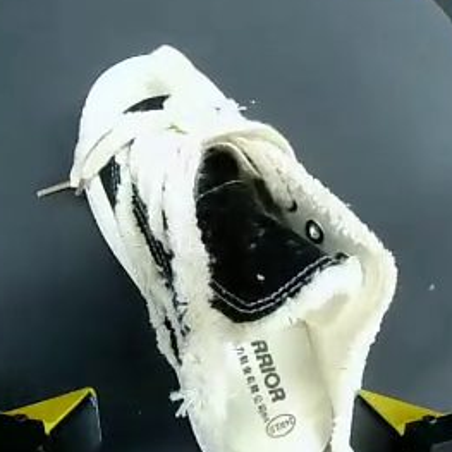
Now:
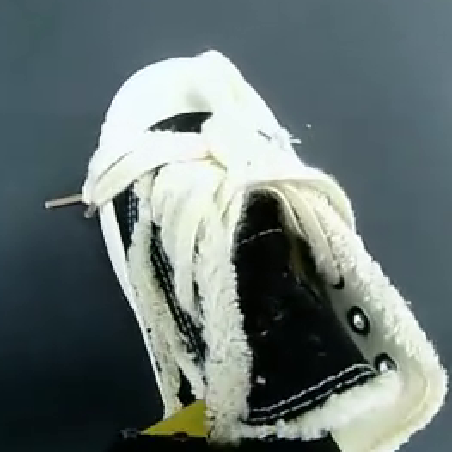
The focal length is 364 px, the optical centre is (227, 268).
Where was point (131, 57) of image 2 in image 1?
[95, 62]
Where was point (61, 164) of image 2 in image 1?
[44, 159]
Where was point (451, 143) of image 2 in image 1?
[384, 102]
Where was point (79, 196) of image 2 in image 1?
[68, 182]
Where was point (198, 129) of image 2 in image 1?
[161, 107]
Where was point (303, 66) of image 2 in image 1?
[243, 52]
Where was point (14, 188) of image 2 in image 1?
[8, 181]
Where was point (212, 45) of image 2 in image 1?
[164, 41]
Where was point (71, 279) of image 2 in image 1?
[68, 251]
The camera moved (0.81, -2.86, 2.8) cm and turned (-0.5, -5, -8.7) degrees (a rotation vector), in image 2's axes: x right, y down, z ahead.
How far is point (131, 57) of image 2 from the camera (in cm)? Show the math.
Same point in image 1: (95, 62)
Lens distortion: too large to triangulate
Estimated depth ≈ 19.1 cm
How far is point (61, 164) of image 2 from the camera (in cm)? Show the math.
Same point in image 1: (44, 159)
Lens distortion: too large to triangulate
Estimated depth ≈ 17.4 cm
